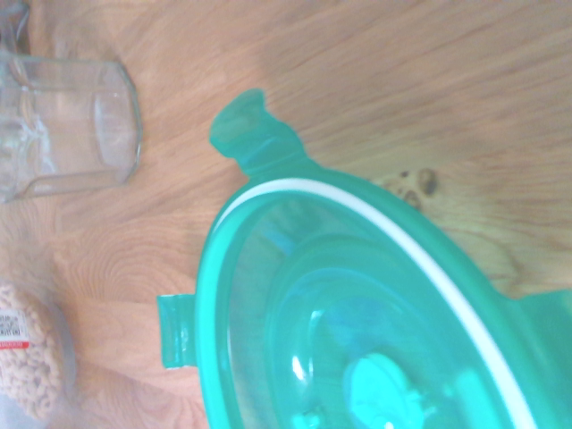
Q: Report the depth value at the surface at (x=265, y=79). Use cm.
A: Approximately 20 cm
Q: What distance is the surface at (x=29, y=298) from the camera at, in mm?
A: Approximately 439 mm
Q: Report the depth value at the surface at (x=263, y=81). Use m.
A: Approximately 0.20 m
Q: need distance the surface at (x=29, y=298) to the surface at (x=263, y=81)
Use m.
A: Approximately 0.33 m
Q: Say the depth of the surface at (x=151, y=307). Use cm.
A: Approximately 31 cm
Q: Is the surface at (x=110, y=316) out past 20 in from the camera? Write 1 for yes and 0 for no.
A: 0
